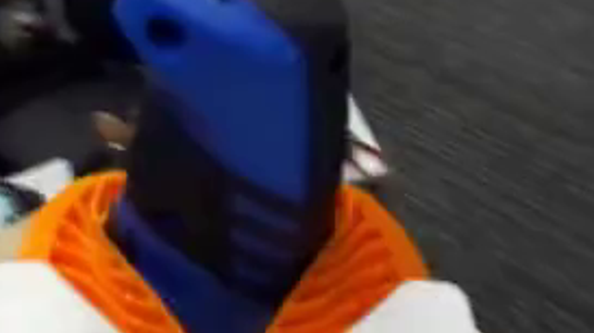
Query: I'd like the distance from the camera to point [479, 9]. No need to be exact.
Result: 347 cm.
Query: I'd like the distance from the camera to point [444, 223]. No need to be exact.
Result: 240 cm.
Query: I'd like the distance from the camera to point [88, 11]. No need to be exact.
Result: 224 cm.
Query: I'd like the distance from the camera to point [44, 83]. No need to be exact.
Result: 257 cm.
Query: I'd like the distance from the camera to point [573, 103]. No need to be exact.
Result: 280 cm.
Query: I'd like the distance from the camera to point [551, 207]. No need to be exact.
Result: 238 cm.
